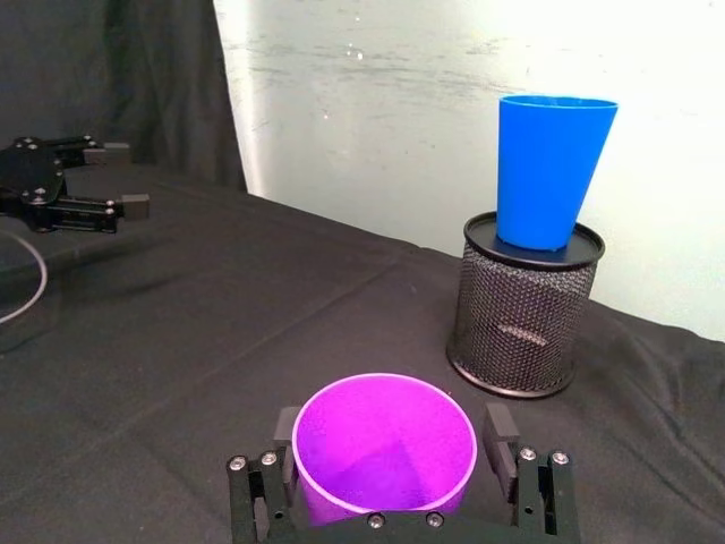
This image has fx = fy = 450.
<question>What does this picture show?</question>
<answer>It shows a robot gripper around a purple cup, with a blue cup on a black mesh holder nearby and a second gripper off to the left.</answer>
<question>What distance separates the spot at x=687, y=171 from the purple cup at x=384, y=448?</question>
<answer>roughly 60.4 cm</answer>
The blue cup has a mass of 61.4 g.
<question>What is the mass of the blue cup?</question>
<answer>61.4 g</answer>
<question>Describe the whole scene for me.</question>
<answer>A gripper at the bottom of the view has a purple cup between its fingers, above a surface covered in dark cloth. To the right, a blue cup stands on an upside-down black mesh holder in front of a pale wall. Another black gripper reaches in from the left, near a dark curtain.</answer>
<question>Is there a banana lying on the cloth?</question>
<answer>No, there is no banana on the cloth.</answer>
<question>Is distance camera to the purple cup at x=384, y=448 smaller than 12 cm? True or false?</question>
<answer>false</answer>
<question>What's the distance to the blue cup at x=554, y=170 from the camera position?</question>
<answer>roughly 23.8 cm</answer>
